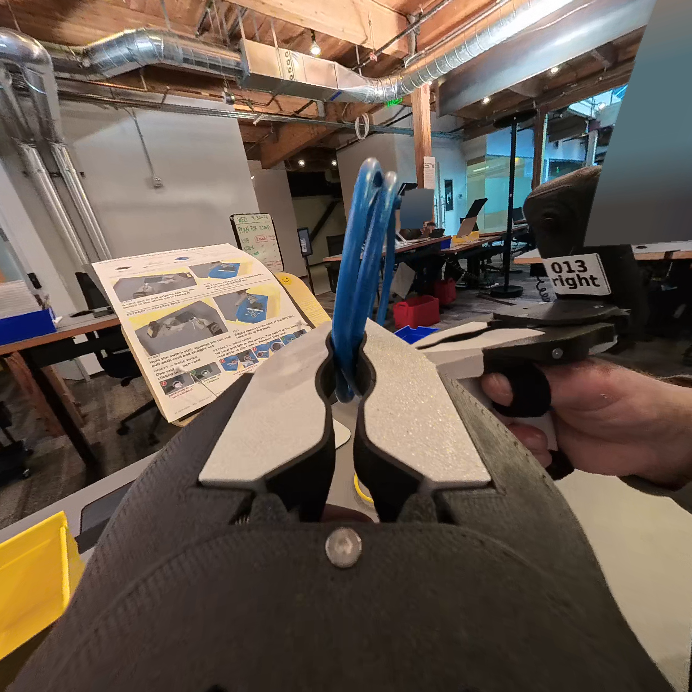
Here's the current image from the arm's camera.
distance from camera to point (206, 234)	4.30 m
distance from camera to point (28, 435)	2.27 m
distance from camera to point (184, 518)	0.06 m
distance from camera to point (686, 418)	0.17 m
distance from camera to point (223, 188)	4.38 m
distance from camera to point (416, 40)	3.78 m
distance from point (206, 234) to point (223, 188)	0.77 m
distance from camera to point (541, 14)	2.68 m
